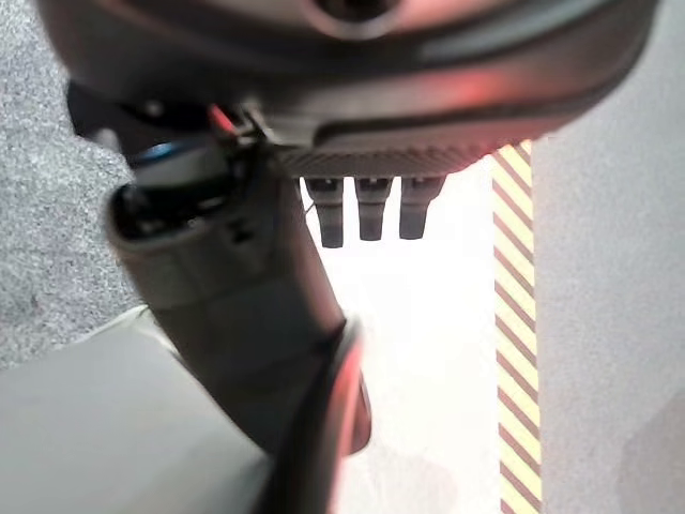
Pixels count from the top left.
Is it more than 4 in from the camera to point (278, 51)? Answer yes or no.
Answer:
No.
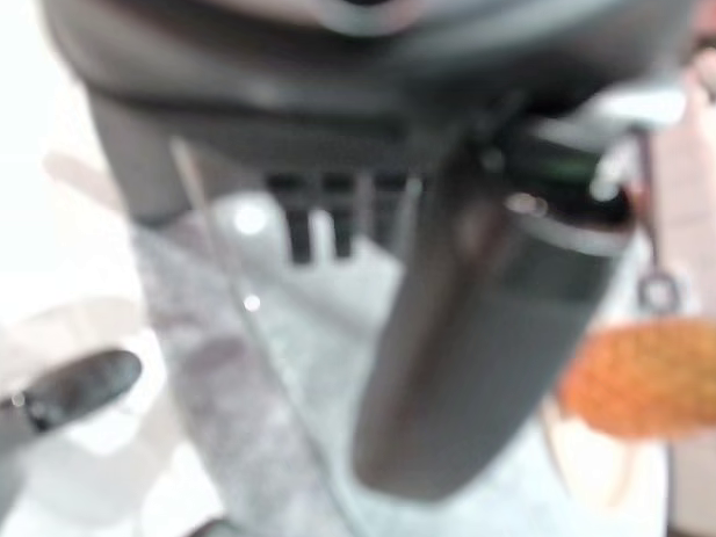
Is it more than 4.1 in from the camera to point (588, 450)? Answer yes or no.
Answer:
Yes.
